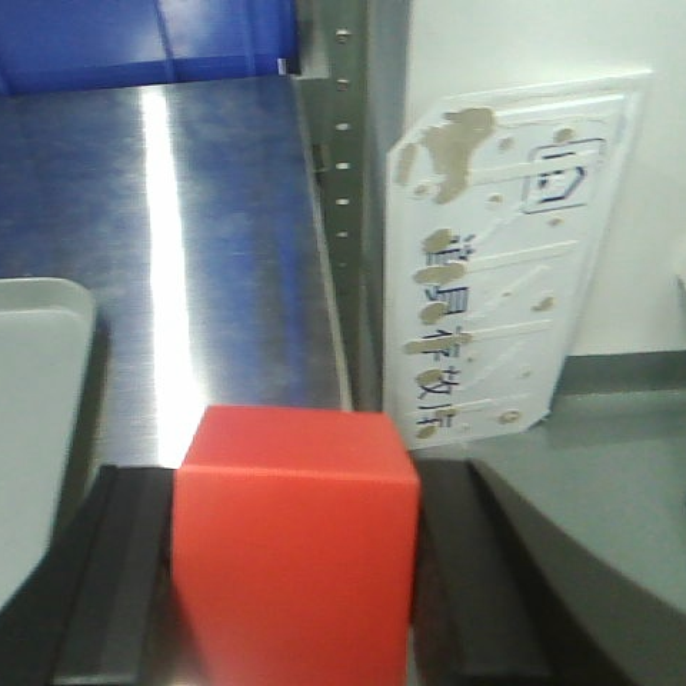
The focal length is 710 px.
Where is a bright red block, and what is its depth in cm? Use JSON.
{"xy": [293, 536], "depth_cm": 9.3}
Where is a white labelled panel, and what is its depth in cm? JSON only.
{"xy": [505, 257], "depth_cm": 94.8}
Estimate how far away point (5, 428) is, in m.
0.341
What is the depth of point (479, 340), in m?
1.054
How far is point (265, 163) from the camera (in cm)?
48.8
